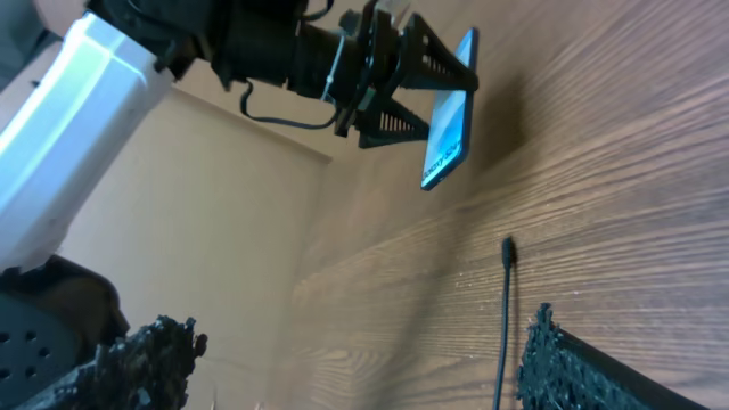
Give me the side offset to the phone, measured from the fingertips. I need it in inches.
2.8 to the right
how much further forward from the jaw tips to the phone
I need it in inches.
9.3
